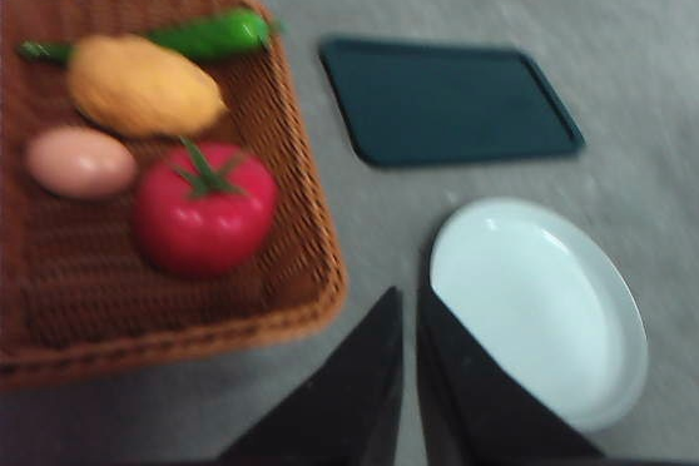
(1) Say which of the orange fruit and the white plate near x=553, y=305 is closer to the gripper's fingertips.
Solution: orange fruit
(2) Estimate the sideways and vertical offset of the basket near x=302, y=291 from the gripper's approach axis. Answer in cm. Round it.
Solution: 7 left and 12 down
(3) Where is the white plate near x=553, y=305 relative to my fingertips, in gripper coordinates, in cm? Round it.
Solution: 12 right, 20 down and 29 forward
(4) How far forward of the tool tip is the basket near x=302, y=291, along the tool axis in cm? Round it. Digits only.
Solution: 19
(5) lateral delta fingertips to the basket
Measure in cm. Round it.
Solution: 7 left
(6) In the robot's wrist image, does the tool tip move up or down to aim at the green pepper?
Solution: up
